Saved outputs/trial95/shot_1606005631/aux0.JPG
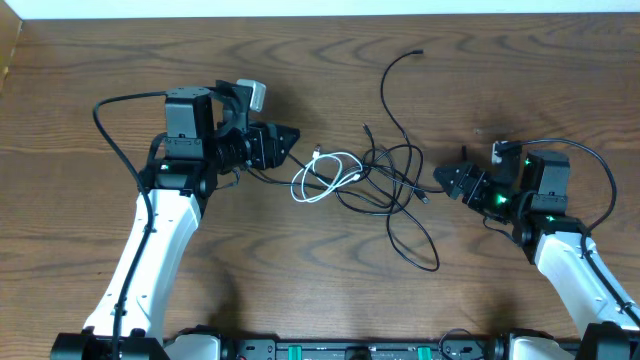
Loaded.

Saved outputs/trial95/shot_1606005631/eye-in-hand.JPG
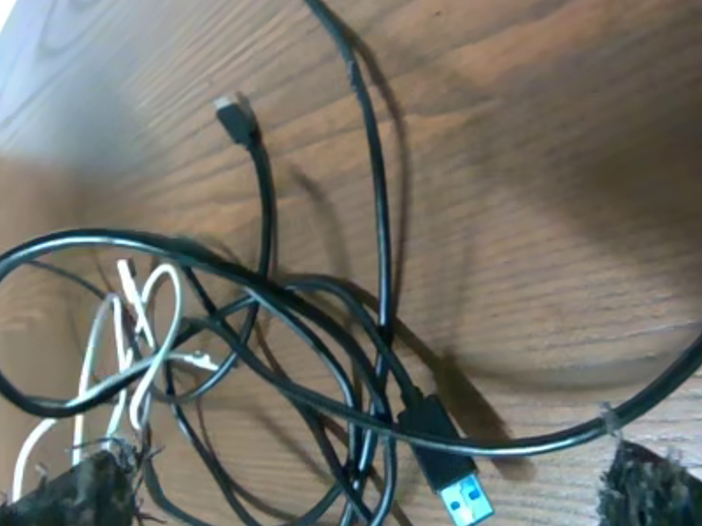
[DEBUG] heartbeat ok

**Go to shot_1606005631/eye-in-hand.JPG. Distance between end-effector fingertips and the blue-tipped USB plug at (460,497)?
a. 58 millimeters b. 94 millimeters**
b.

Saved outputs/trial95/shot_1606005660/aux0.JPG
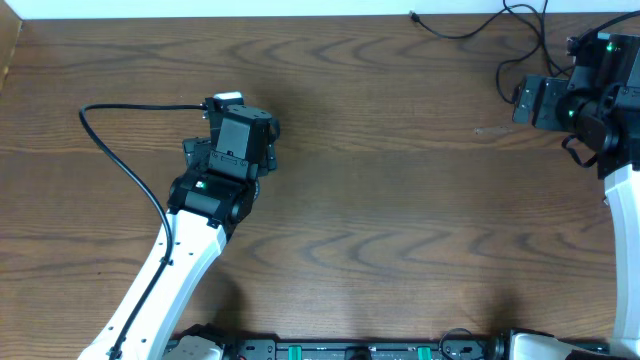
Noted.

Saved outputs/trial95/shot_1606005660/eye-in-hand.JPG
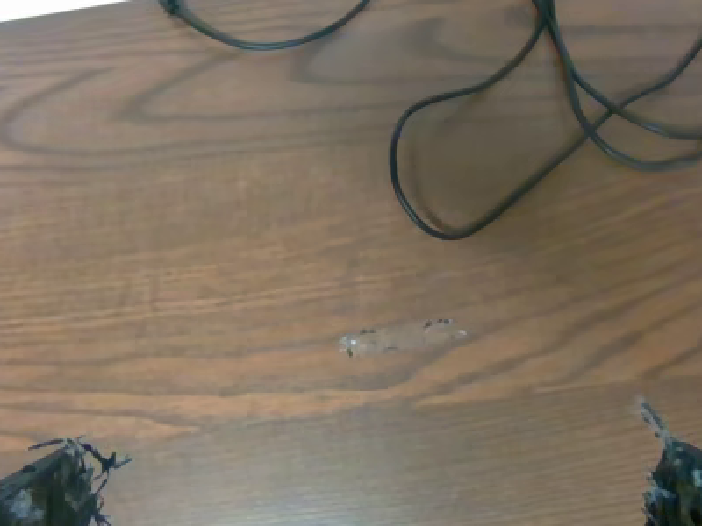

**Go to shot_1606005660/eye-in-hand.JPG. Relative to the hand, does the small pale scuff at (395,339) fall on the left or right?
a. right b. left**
a.

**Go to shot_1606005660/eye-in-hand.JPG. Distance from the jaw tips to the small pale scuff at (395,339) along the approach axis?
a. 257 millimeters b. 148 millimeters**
a.

